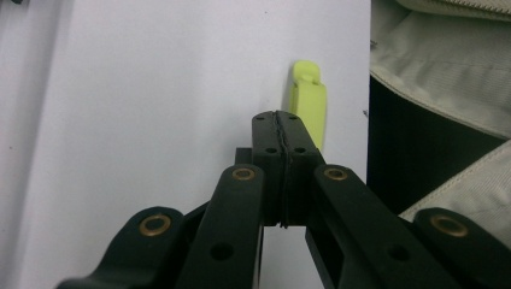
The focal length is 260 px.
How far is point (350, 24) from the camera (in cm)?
13.0
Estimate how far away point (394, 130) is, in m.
0.180
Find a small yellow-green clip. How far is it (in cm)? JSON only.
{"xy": [307, 101], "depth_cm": 11.3}
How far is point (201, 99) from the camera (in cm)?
11.4
